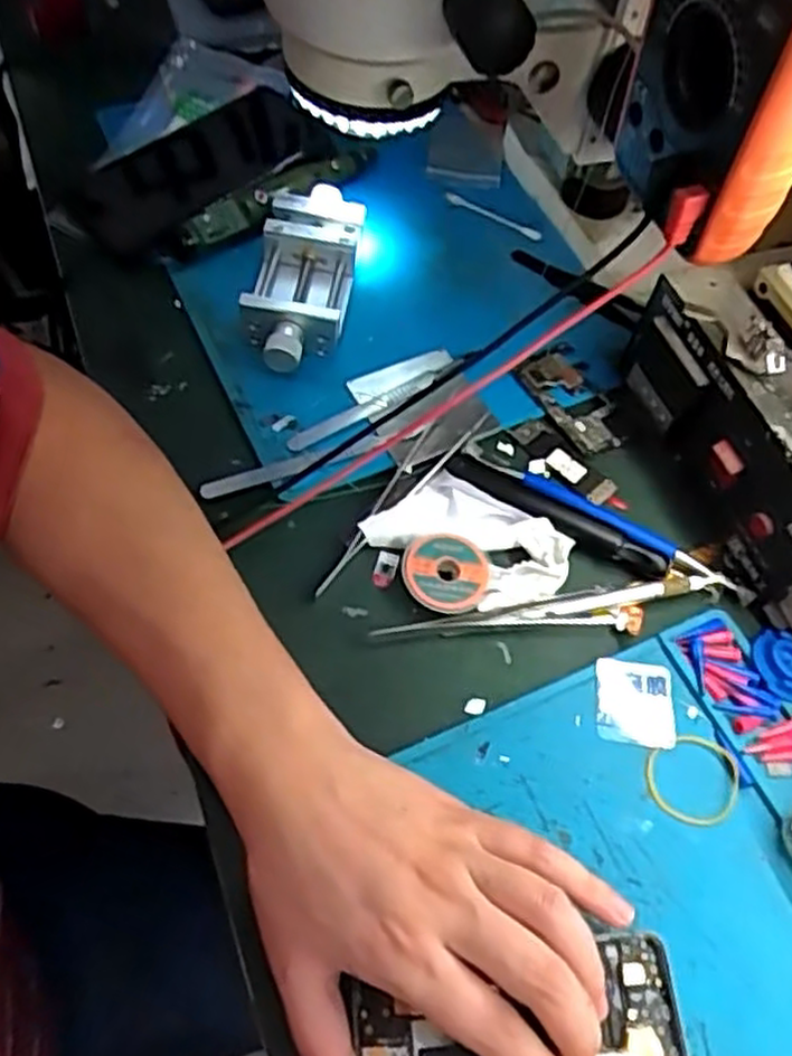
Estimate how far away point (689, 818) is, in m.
0.388
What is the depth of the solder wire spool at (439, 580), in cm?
42.7
